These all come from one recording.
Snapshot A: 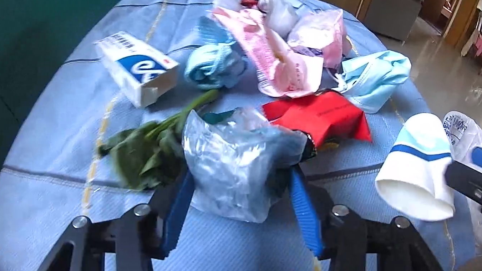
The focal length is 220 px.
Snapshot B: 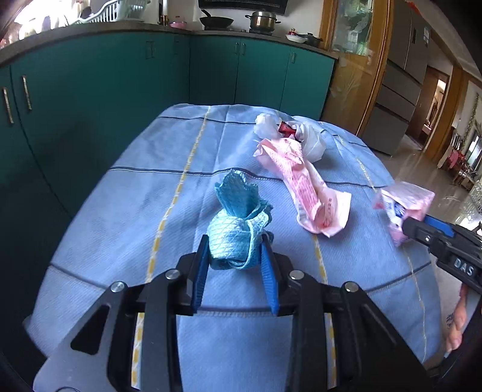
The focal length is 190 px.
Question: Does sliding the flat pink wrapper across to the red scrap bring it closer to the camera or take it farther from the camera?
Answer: farther

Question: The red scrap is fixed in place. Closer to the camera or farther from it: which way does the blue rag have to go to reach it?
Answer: farther

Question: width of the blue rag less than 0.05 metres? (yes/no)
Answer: yes

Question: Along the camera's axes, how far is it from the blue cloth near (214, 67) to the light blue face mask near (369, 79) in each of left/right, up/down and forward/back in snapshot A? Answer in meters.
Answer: right: 0.144 metres, down: 0.008 metres, back: 0.002 metres

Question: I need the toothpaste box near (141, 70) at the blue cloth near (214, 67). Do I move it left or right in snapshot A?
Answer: right

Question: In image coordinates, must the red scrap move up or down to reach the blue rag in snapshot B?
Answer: down

